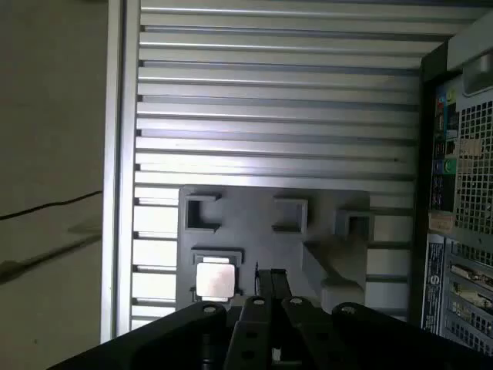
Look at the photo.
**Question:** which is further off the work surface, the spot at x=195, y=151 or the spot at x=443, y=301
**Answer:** The spot at x=443, y=301 is higher.

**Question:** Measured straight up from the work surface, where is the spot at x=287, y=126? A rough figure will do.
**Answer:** Its height is 0 cm.

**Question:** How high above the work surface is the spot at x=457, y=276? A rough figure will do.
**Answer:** Its height is 4 cm.

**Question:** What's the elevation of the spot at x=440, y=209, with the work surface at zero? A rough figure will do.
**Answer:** It's 4 cm up.

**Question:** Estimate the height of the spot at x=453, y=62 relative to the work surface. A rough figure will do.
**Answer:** Its height is 7 cm.

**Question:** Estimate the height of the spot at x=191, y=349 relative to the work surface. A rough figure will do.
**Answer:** Its height is 25 cm.

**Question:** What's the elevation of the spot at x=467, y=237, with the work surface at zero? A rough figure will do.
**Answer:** It's 8 cm up.

